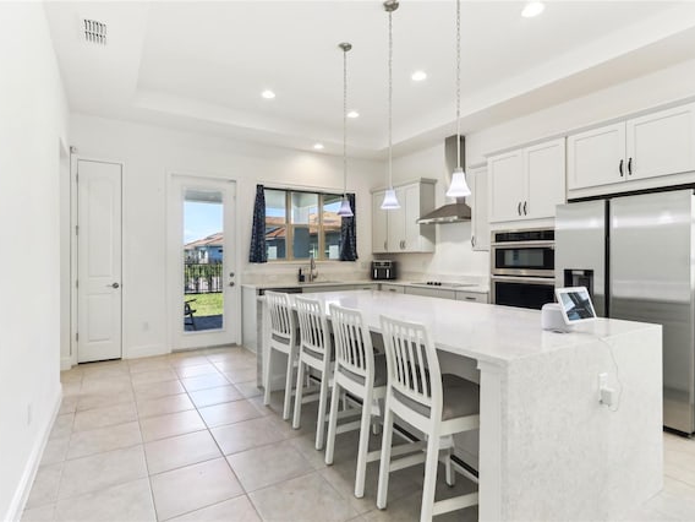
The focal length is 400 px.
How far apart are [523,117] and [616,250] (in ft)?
7.27

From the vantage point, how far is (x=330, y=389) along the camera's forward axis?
11.6 feet

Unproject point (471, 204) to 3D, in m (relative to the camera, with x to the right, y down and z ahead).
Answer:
(1.51, -0.70, 4.96)

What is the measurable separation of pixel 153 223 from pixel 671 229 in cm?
515

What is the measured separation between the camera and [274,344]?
10.9 feet

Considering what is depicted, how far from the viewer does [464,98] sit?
182 inches

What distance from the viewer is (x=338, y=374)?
2.50 metres

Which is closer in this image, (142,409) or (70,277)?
(142,409)

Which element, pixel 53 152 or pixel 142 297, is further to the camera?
pixel 142 297

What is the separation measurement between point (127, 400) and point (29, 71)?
260 centimetres

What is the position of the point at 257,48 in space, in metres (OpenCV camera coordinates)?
(-0.80, -1.88, 3.53)

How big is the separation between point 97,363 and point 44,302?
214 cm

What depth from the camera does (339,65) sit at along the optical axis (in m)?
3.87

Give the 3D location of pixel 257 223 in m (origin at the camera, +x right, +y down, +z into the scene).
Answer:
(-1.26, -0.52, 5.54)

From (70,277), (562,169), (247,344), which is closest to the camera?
(562,169)

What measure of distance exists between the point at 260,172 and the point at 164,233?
1.57m

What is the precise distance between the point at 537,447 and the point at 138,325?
4.66 meters

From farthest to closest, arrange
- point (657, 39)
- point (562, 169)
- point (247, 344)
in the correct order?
point (247, 344), point (562, 169), point (657, 39)

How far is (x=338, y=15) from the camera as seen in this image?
3073mm

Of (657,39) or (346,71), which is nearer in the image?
(657,39)

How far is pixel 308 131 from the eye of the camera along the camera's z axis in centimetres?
552

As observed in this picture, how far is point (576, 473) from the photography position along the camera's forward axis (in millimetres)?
1753

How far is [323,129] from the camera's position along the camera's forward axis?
5.62 metres
